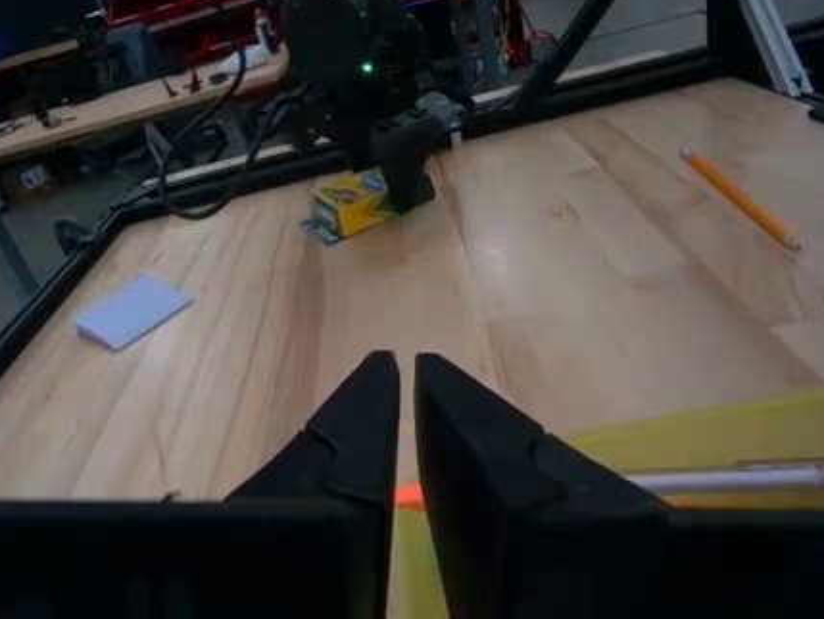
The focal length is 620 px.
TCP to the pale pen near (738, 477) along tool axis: 105 mm
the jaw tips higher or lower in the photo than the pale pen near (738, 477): higher
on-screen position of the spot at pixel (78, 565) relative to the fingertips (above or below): below
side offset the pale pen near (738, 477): right by 139 mm
